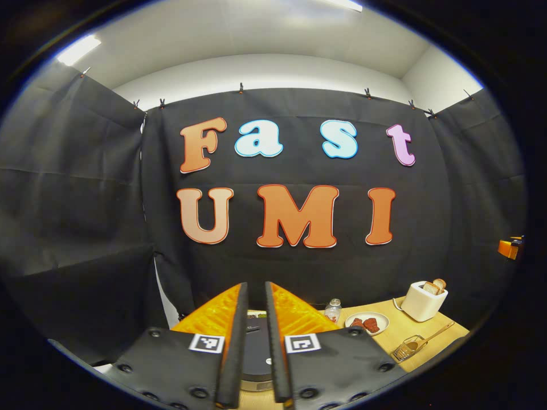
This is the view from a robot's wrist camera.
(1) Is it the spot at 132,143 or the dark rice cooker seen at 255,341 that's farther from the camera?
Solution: The spot at 132,143 is further.
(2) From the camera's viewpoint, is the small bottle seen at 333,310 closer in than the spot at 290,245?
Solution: yes
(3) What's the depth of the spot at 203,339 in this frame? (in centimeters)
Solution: 5.2cm or so.
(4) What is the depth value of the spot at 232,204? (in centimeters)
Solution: Roughly 81.9cm.
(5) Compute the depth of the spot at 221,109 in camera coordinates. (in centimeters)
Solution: Close to 85.2cm.
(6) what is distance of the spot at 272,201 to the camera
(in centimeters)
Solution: Depth: 80.1cm.
